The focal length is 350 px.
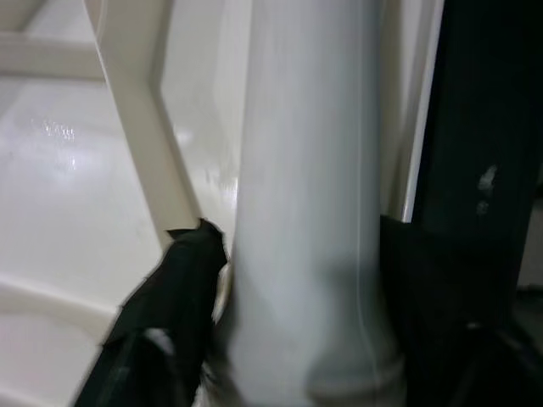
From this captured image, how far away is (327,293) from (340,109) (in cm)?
4.3

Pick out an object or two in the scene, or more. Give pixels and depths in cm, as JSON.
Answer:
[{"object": "leg", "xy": [305, 213], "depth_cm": 7.7}]

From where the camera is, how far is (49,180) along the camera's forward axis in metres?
0.173

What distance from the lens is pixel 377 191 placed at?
8.7 cm

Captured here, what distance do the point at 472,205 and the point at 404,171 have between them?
0.96 inches

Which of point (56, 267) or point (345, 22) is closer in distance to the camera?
point (345, 22)

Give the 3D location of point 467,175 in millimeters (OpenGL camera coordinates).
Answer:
(63, 9, -113)

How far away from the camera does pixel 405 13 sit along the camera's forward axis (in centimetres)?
12.5

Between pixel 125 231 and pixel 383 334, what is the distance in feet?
0.409

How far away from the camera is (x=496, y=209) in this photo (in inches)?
4.38

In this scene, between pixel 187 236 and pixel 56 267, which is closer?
pixel 187 236

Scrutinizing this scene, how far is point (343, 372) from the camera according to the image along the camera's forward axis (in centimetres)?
7.0

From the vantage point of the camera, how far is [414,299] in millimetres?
66

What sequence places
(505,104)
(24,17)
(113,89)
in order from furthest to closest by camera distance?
1. (24,17)
2. (113,89)
3. (505,104)

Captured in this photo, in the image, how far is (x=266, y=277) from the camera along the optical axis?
0.076 meters

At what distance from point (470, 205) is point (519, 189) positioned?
0.051 feet

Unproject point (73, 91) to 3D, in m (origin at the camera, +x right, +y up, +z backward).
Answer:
(-0.102, 0.057, -0.172)

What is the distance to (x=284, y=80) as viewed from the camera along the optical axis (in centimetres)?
8.4
